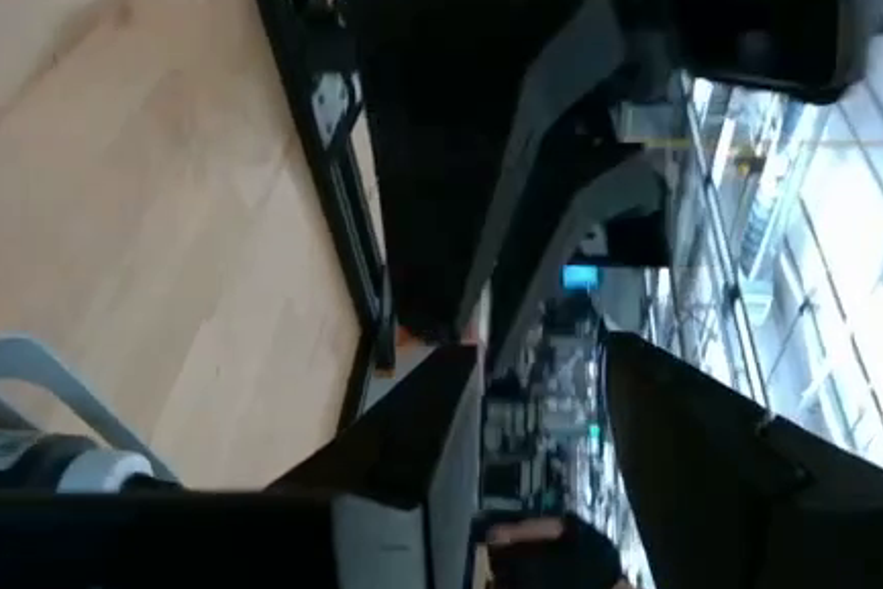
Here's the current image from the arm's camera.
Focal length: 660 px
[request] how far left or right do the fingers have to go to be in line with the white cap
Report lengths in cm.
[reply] 12.3 cm to the left
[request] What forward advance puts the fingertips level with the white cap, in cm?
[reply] 6.2 cm
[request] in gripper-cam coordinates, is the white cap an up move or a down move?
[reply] down
